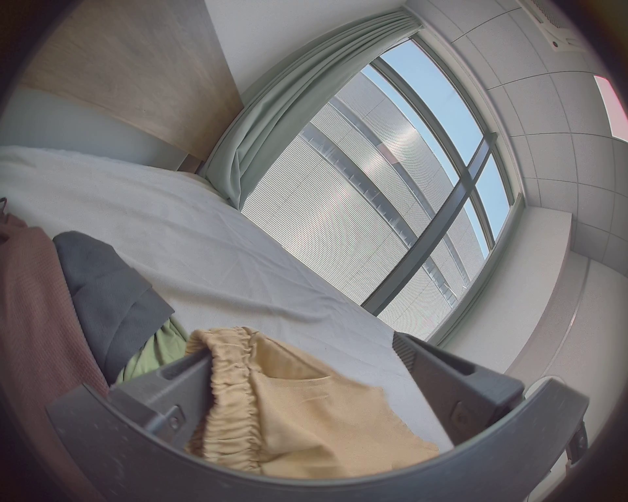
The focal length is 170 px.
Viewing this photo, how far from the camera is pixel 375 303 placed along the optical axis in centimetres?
134.0

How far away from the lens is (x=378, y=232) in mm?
1250

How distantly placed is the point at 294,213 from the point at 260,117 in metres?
0.59

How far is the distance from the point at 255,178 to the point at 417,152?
1.28 m

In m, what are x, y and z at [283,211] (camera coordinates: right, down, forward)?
(-0.193, -0.255, 1.040)

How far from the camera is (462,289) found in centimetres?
149.1

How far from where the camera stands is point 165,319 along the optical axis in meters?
0.13

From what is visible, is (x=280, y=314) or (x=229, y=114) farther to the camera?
(x=229, y=114)

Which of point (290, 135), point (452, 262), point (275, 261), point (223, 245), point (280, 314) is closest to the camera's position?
point (280, 314)

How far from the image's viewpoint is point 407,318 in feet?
4.63

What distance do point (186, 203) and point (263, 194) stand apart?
587 mm

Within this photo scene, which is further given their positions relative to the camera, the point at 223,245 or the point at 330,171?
the point at 330,171

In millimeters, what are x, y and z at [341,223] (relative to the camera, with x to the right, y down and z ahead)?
(192, -198, 1156)

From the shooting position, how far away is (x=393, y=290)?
50.90 inches

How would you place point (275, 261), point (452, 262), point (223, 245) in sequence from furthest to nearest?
point (452, 262) > point (275, 261) > point (223, 245)

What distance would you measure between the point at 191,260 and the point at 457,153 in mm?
2028

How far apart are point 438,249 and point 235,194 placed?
64.33 inches

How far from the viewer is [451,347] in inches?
53.75

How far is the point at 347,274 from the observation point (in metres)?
1.29

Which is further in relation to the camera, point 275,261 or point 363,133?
point 363,133

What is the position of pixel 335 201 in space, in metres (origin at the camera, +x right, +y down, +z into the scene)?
(0.142, -0.335, 1.103)

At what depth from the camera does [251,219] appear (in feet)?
3.30

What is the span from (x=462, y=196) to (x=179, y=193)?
1974 millimetres
